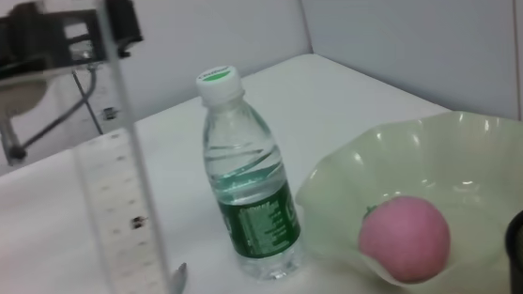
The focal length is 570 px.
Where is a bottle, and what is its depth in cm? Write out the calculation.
Location: (249, 196)
Edge pixels: (211, 68), (281, 277)
Size in pixels = √((281 − 211)² + (277 − 68)²) = 220 px
Real size ≈ 18.0 cm
Depth = focal length × real size ÷ size in pixels = 570 × 18.0 ÷ 220 = 46.6 cm
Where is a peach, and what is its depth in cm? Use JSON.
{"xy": [404, 239], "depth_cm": 40.0}
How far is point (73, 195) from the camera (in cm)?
69.1
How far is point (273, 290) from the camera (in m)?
0.459
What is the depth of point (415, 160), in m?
0.516
